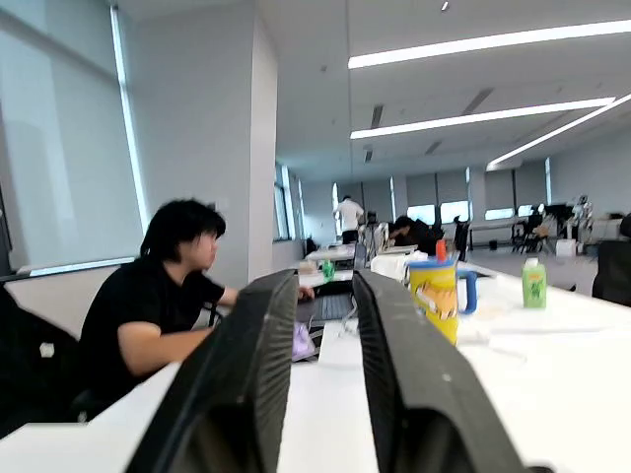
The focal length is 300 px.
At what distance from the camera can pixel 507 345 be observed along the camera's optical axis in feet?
2.088

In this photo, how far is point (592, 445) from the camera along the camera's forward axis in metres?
0.339

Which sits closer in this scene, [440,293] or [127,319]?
[440,293]

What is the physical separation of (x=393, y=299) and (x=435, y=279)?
0.505 metres

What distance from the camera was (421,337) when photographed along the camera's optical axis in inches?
2.46

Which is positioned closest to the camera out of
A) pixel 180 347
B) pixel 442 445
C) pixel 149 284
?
pixel 442 445

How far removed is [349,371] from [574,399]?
0.351 m

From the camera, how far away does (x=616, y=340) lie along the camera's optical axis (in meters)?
0.598

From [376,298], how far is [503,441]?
36 mm

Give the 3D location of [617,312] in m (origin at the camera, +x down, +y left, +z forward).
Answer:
(0.139, -0.744, 0.743)

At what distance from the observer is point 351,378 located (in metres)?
0.561

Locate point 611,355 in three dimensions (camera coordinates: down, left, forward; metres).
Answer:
(0.180, -0.534, 0.543)

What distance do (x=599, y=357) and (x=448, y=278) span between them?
1.043 ft

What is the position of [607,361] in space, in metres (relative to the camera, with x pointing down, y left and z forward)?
(0.185, -0.508, 0.525)

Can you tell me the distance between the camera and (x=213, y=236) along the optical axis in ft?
3.557

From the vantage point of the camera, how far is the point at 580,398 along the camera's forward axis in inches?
17.03

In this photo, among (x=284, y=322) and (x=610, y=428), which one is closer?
(x=284, y=322)

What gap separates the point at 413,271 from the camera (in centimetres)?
56.0

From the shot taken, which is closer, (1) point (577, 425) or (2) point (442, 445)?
(2) point (442, 445)

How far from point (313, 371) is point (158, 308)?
1.782 feet

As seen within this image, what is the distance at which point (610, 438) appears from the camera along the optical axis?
1.136 ft

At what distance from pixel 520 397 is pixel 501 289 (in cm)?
75.3

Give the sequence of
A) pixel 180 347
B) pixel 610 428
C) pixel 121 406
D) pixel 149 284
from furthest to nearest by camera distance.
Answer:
1. pixel 149 284
2. pixel 180 347
3. pixel 121 406
4. pixel 610 428
